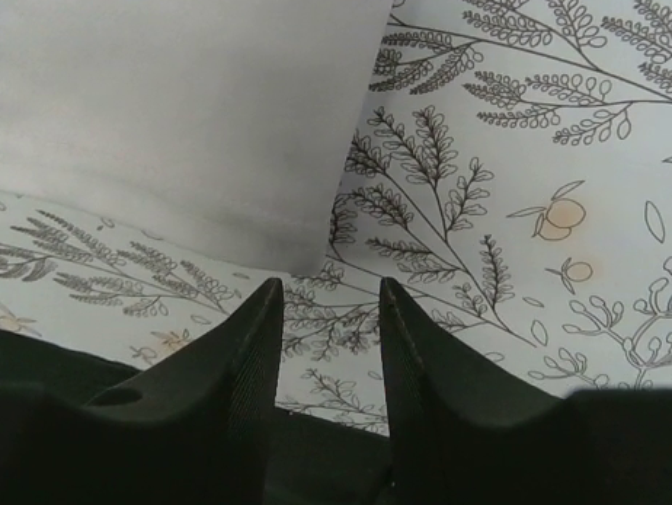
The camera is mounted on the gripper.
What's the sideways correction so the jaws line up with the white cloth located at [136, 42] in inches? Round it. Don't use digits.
two inches to the left
